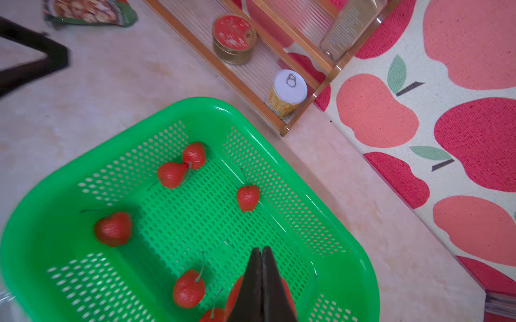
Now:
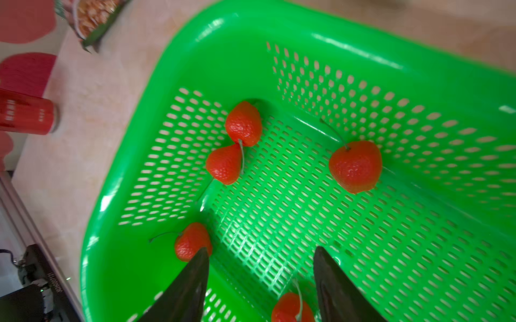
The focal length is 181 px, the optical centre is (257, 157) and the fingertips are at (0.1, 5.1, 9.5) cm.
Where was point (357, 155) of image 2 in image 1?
[250, 190]
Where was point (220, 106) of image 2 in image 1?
[187, 138]
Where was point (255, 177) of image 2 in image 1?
[187, 190]
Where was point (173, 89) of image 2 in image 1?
[176, 119]
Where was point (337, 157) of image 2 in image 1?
[242, 189]
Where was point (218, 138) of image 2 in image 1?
[173, 155]
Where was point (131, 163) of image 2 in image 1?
[118, 148]
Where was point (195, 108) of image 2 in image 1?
[177, 133]
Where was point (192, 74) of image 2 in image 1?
[188, 117]
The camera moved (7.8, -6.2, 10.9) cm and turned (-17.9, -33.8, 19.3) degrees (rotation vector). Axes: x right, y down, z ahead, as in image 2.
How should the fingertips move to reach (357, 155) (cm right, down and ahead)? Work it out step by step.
Same point in image 1: (250, 190)
Lens distortion: small, but non-square pixels can throw off triangulation
Depth by eye ≈ 14.6 cm
Right of the camera = (x - centre x) * depth / focal length = (357 - 257) * 14.6 / 181 = 8.1 cm
Down from the camera = (y - centre y) * depth / focal length = (155 - 157) * 14.6 / 181 = -0.2 cm
From the fingertips = (right, down, depth) - fingertips = (8.1, -0.2, 14.6) - (0.1, 5.1, 9.5) = (8.0, -5.3, 5.1) cm
Between the fingers? no
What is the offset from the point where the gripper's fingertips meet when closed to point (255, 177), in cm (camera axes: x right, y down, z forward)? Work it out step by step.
Same point in image 1: (187, 190)
Lens distortion: small
Corrected for the turn = (187, 190) rotated by (17.9, 33.8, -19.3) degrees = (301, 134)
Shift in x = 301 - 255 = 46 px
Pixels from centre = 301 - 257 = 44 px
Depth = (focal length * move right - pixels from centre * move ahead) / shift = (181 * 7.8 - 44 * 10.9) / 46 = (1411.8 - 479.6) / 46 = 932.2 / 46 = 20.3 cm
Right of the camera ≈ -0.3 cm
Down from the camera ≈ 2.1 cm
From the fingertips = (right, down, depth) - fingertips = (-0.3, 2.1, 20.3) - (0.1, 5.1, 9.5) = (-0.4, -3.0, 10.8) cm
Between the fingers? no
